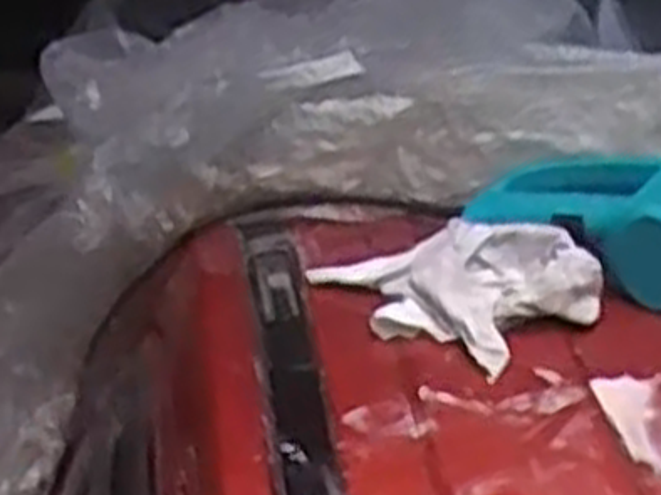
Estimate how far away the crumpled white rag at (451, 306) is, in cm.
89.3
